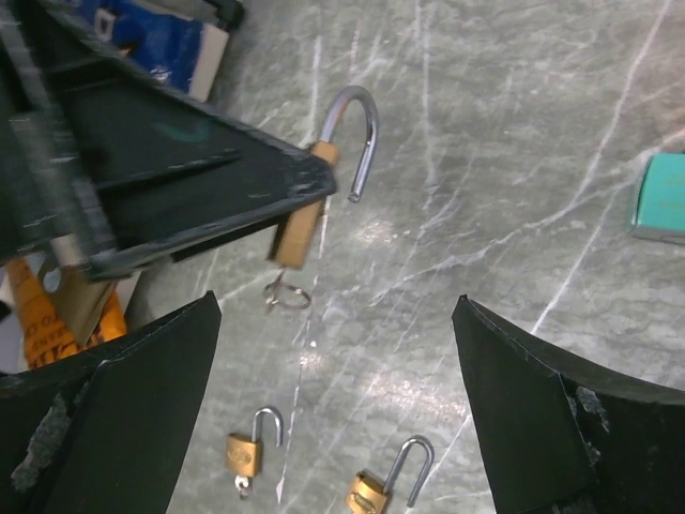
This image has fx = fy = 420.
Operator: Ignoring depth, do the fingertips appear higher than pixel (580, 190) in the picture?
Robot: No.
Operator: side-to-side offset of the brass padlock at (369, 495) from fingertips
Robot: 21mm to the right.
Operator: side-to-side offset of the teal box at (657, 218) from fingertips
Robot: 167mm to the right.
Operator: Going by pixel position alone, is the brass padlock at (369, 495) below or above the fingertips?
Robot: Below.
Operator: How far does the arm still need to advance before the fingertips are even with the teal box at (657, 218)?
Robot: Roughly 75mm.
